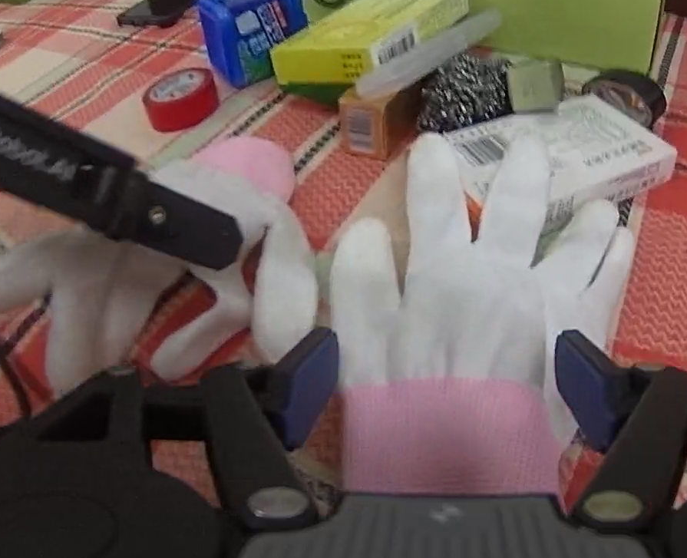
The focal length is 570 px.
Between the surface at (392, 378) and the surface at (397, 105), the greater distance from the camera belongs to the surface at (397, 105).
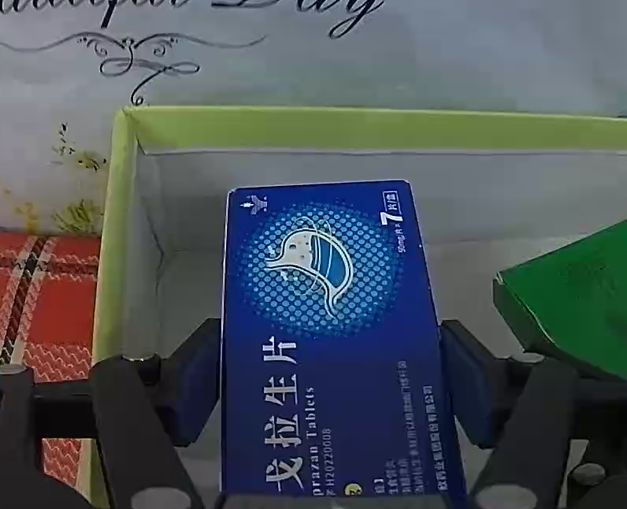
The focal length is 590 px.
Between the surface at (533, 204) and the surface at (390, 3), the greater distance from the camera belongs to the surface at (533, 204).
